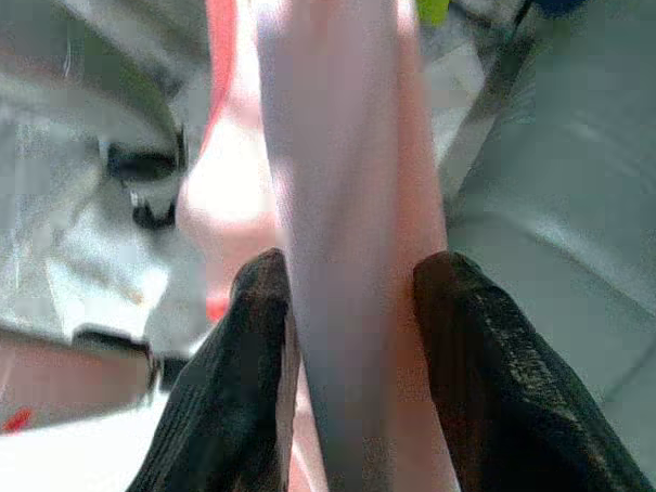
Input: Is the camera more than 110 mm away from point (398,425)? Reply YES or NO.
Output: NO
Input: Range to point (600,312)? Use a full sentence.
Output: Measured from the camera, point (600,312) is 456 mm away.
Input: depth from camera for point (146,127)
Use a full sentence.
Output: Point (146,127) lies at roughly 453 mm from the camera.
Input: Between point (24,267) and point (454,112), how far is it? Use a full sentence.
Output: The direct distance between point (454,112) and point (24,267) works out to 881 mm.
